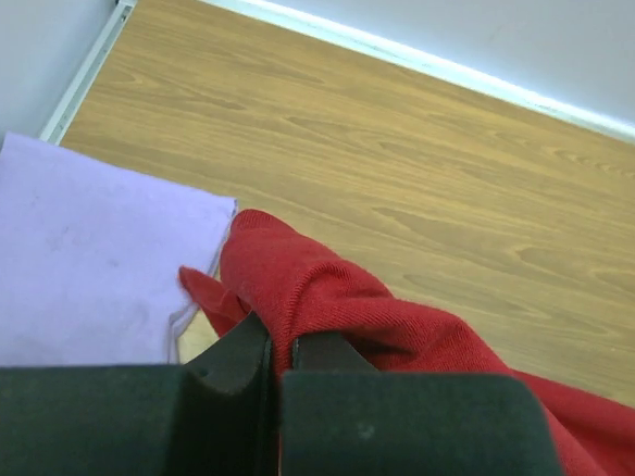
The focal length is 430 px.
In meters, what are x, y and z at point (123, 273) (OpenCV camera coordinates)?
(-0.181, 0.033, 0.391)

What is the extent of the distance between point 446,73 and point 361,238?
28.3 cm

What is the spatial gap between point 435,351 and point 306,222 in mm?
363

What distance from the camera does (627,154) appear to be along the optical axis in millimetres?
601

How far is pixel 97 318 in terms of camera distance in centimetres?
36.8

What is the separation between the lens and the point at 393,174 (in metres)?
0.51

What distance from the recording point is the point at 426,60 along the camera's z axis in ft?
1.93

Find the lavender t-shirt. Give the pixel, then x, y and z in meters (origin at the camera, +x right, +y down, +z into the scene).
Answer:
[78,266], at (-0.221, 0.027, 0.386)

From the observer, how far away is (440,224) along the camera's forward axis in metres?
0.50

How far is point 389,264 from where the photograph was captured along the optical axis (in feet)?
1.55

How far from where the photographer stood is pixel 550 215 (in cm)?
53.9

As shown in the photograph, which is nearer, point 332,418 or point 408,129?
point 332,418

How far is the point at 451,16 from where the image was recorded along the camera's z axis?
56.2cm

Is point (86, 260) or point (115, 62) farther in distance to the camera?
point (115, 62)

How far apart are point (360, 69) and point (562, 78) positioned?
29.9 centimetres

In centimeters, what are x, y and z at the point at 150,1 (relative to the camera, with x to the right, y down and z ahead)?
(-21.3, -30.2, 53.4)

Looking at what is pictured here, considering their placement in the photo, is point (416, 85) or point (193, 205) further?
point (416, 85)

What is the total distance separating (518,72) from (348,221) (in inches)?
14.16
